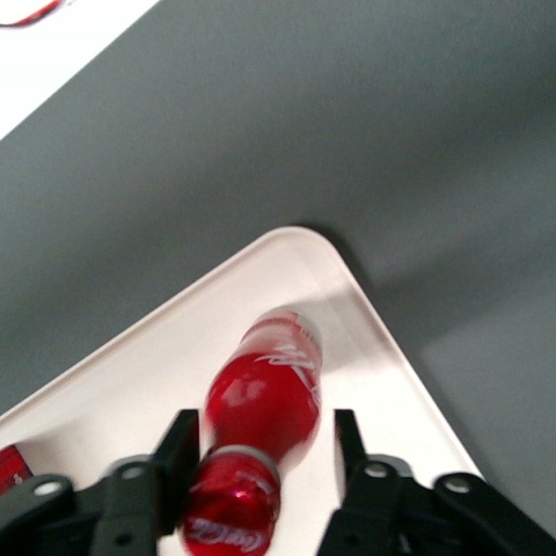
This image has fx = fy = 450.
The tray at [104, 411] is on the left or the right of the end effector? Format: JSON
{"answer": "left"}
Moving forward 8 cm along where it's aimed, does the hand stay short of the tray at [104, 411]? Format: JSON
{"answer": true}
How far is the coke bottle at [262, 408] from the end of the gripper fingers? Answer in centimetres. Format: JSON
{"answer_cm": 0.8}
